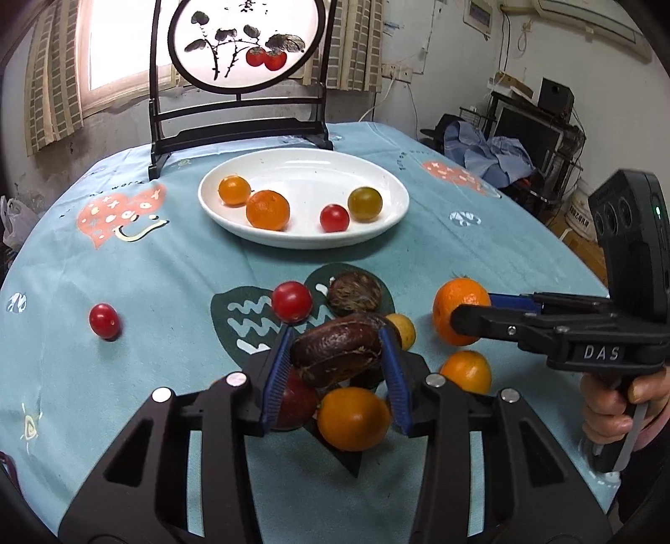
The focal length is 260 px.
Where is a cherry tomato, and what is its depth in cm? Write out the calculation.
Pixel: (292, 299)
Endpoints: (271, 302), (312, 302)
Span in the image = 312 - 271 = 41 px
Physical span ≈ 2.9 cm
Distance from the camera = focal length * physical span / span in the image = 260 * 2.9 / 41 = 18.4 cm
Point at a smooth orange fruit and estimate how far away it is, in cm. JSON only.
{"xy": [352, 420], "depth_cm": 10.9}
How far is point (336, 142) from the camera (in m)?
0.54
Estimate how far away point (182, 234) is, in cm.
24.5
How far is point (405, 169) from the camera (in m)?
0.43
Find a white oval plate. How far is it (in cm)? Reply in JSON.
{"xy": [313, 178], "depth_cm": 36.9}
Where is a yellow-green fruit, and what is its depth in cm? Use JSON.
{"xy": [403, 324], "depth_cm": 16.9}
